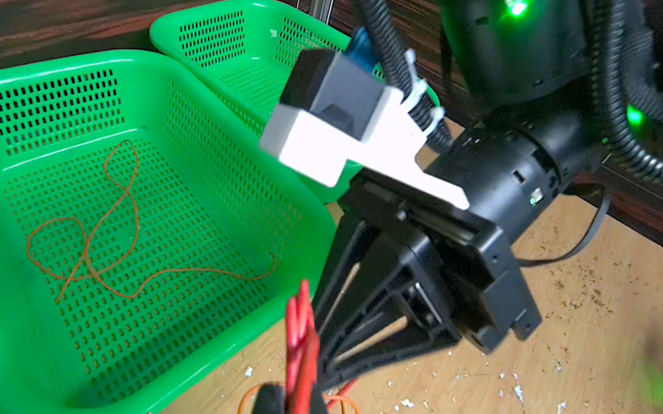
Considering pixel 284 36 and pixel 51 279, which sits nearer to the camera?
pixel 51 279

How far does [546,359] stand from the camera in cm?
45.7

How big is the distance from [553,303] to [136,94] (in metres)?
0.559

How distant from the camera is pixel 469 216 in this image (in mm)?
176

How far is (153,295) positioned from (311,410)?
0.335 meters

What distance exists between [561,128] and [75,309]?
382 mm

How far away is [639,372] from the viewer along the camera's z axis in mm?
481

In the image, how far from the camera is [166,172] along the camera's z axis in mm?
466

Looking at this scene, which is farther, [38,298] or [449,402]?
[449,402]

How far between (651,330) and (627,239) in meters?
0.150

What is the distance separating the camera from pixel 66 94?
1.392 ft

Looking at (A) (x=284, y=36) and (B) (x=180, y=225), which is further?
(A) (x=284, y=36)

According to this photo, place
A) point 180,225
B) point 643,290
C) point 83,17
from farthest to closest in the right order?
1. point 643,290
2. point 83,17
3. point 180,225

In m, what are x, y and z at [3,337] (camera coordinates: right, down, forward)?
(-0.201, 0.075, 0.228)

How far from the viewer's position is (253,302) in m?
0.392

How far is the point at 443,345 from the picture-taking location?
0.204m

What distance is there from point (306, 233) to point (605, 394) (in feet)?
1.123

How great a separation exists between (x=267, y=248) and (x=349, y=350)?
0.776 feet

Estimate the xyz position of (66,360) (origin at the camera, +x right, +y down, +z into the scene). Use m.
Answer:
(-0.217, 0.117, 0.312)

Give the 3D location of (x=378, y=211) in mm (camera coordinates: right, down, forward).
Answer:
(22, 1, 203)

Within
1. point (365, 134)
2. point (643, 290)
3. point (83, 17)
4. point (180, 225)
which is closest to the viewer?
point (365, 134)

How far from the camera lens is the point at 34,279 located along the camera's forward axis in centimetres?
34.3

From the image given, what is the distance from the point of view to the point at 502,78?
0.629ft
